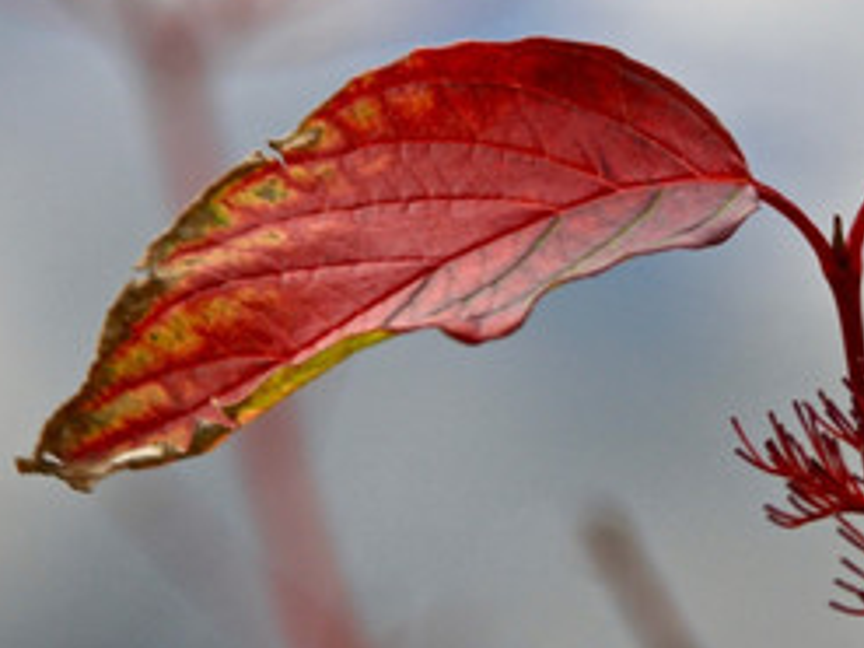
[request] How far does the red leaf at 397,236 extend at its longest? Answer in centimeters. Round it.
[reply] around 7 centimeters
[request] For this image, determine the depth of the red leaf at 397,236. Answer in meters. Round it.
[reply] around 0.24 meters
